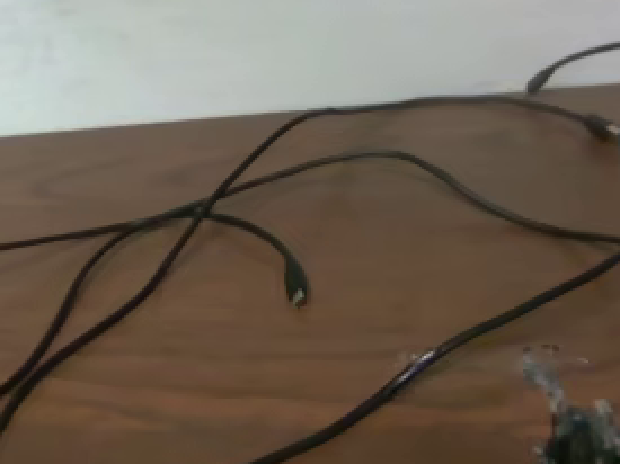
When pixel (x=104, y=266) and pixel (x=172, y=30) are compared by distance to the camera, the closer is pixel (x=104, y=266).
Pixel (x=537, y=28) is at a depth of 58.6 centimeters.
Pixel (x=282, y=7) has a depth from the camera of 57.4 centimeters.
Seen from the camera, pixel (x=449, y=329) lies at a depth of 38.0 centimeters.
